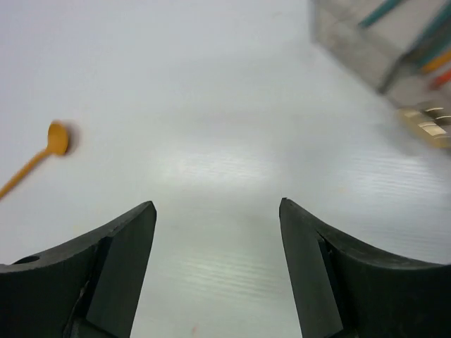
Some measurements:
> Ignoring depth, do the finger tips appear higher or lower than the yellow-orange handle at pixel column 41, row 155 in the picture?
Lower.
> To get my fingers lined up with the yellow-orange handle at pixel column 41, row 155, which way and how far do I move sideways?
235 mm to the left.
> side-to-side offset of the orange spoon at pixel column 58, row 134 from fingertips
199 mm to the left.
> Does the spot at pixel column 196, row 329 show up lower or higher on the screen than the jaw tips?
Lower.
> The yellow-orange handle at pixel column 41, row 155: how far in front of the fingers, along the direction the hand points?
165 mm.
